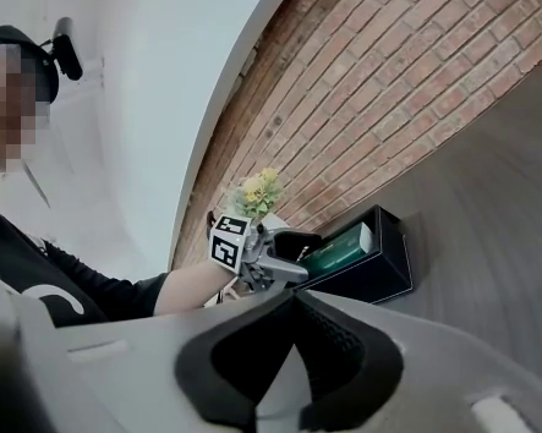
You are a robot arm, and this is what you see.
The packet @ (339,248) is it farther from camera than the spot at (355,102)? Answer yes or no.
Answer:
No
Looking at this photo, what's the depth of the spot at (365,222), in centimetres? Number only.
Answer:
29.2
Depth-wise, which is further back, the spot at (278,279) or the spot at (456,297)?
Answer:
spot at (278,279)
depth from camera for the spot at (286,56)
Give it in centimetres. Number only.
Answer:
48.6
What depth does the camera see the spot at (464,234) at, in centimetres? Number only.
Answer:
17.2
